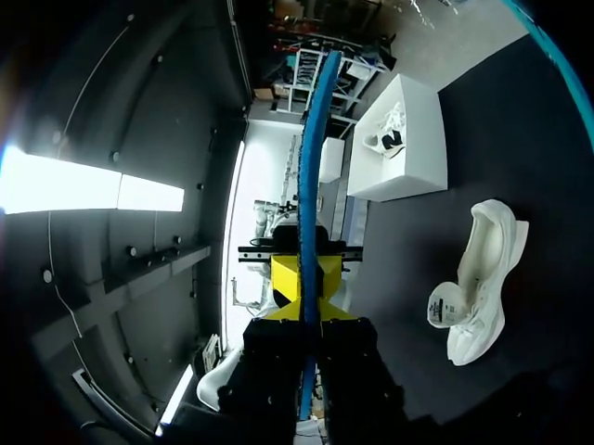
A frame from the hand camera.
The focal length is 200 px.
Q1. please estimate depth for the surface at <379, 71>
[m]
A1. That's 2.389 metres.

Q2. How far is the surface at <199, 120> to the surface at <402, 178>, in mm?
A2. I'd say 4463 millimetres.

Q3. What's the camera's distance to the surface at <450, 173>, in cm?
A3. I'd estimate 37.0 centimetres.

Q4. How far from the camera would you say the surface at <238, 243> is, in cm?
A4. I'd estimate 458.6 centimetres.

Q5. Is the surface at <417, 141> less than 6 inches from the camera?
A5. no

